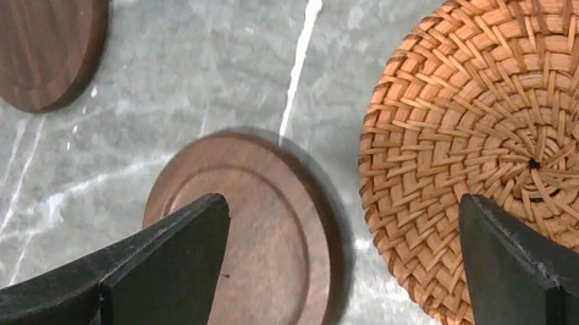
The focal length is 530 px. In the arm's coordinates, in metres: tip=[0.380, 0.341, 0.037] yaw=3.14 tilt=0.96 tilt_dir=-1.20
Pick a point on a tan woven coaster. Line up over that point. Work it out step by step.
Tan woven coaster: pixel (561, 104)
Where the gripper would land: (373, 199)
Gap right in the image ~ 0.055 m
Gap up in the image ~ 0.027 m
Image right, in the arm's axes = (cos(yaw), sin(yaw)) = (cos(3.14), sin(3.14)) = (-1.000, 0.002)
Image up, in the arm's axes = (-sin(yaw), cos(yaw)) = (-0.002, -1.000)
Move = gap right * image right + gap up * image up = 0.055 * (-1.000, 0.002) + 0.027 * (-0.002, -1.000) = (-0.055, -0.027) m
New position = tip + move = (0.380, 0.341) + (-0.055, -0.027) = (0.325, 0.314) m
Length of the move = sqrt((-0.055)**2 + (-0.027)**2) = 0.061 m
Lined up before moving (within 0.02 m)? 0.061 >= 0.02, so no
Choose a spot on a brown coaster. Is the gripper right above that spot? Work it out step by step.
Brown coaster: pixel (43, 0)
Where the gripper would land: (373, 199)
Gap right in the image ~ -0.164 m
Gap up in the image ~ 0.081 m
Image right, in the arm's axes = (cos(yaw), sin(yaw)) = (cos(3.14), sin(3.14)) = (-1.000, 0.002)
Image up, in the arm's axes = (-sin(yaw), cos(yaw)) = (-0.002, -1.000)
Move = gap right * image right + gap up * image up = -0.164 * (-1.000, 0.002) + 0.081 * (-0.002, -1.000) = (0.164, -0.081) m
New position = tip + move = (0.380, 0.341) + (0.164, -0.081) = (0.544, 0.260) m
Length of the move = sqrt(0.164**2 + (-0.081)**2) = 0.183 m
Lined up (within 0.02 m)? 0.183 >= 0.02, so no
